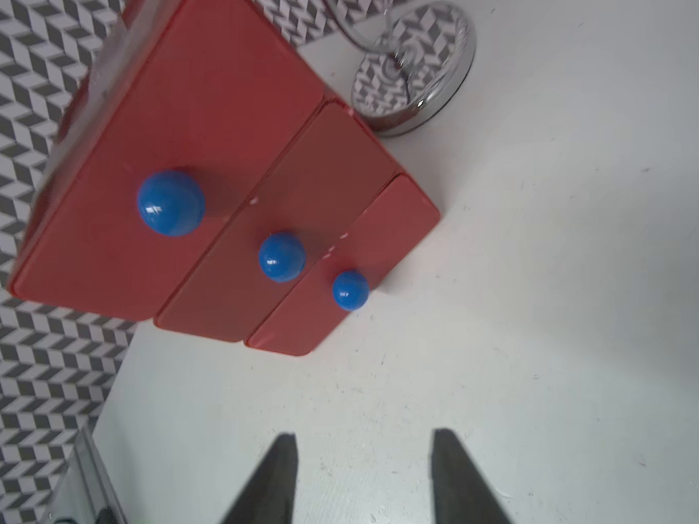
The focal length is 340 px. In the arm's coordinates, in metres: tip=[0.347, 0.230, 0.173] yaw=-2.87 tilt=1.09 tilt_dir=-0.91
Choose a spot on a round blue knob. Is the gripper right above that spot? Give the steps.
Round blue knob: at (168, 199)
Spot straight below the gripper: (500, 445)
Gap right in the picture ≈ -0.084 m
Gap up in the picture ≈ 0.096 m
Picture right, in the arm's axes = (cos(yaw), sin(yaw)) = (cos(-2.87), sin(-2.87)) = (-0.963, -0.268)
Picture up, in the arm's axes = (-sin(yaw), cos(yaw)) = (0.268, -0.963)
Move = gap right × picture right + gap up × picture up = -0.084 × (-0.963, -0.268) + 0.096 × (0.268, -0.963) = (0.107, -0.070) m
Goal = tip + move = (0.347, 0.230) + (0.107, -0.070) = (0.454, 0.160) m
Length of the move = √(0.107² + (-0.070)²) = 0.128 m
Lined up (within 0.02 m)? 0.128 ≥ 0.02, so no
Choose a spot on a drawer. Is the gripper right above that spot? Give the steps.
Drawer: at (335, 168)
Spot straight below the gripper: (500, 445)
Gap right in the picture ≈ -0.042 m
Gap up in the picture ≈ 0.145 m
Picture right, in the arm's axes = (cos(yaw), sin(yaw)) = (cos(-2.87), sin(-2.87)) = (-0.963, -0.268)
Picture up, in the arm's axes = (-sin(yaw), cos(yaw)) = (0.268, -0.963)
Move = gap right × picture right + gap up × picture up = -0.042 × (-0.963, -0.268) + 0.145 × (0.268, -0.963) = (0.079, -0.128) m
Goal = tip + move = (0.347, 0.230) + (0.079, -0.128) = (0.426, 0.102) m
Length of the move = √(0.079² + (-0.128)²) = 0.150 m
Lined up (within 0.02 m)? 0.150 ≥ 0.02, so no
